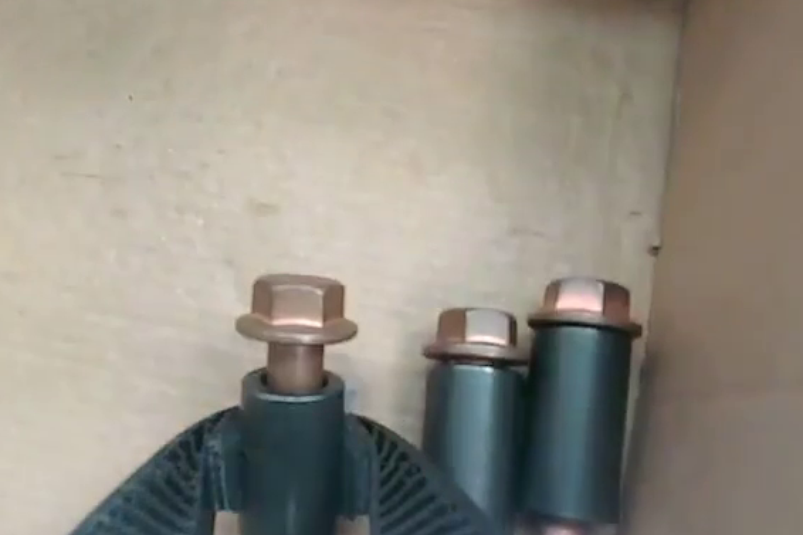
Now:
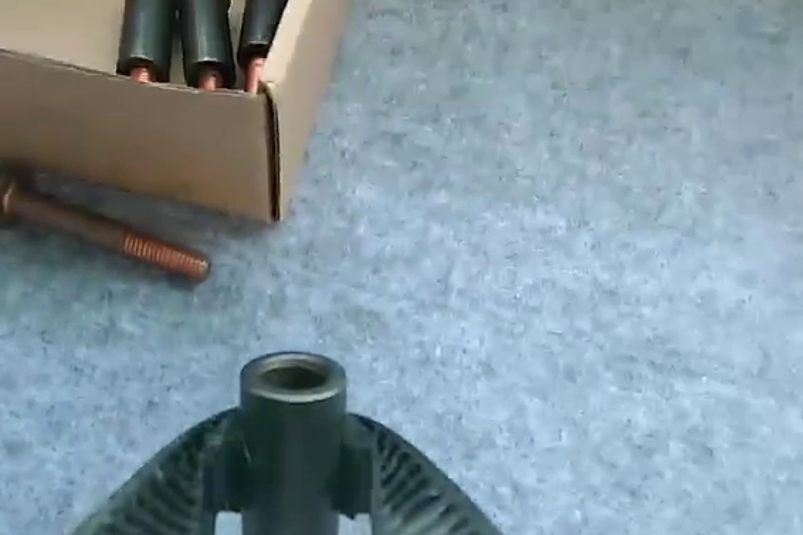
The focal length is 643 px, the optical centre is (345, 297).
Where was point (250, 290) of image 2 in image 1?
out of view
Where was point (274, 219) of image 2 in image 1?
out of view
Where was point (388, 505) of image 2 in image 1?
on the gripper
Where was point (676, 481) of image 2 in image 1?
out of view
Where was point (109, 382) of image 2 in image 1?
out of view
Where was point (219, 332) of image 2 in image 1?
out of view
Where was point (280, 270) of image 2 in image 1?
out of view
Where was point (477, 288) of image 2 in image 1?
out of view
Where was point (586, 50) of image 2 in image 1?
out of view
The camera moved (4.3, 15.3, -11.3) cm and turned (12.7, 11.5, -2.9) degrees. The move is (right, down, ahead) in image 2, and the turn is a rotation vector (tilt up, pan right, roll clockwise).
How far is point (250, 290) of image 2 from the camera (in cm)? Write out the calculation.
Match in image 1: out of view, so can't triangulate
Estimated depth ≈ 20.3 cm
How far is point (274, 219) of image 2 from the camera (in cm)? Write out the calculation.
Match in image 1: out of view, so can't triangulate
Estimated depth ≈ 20.9 cm
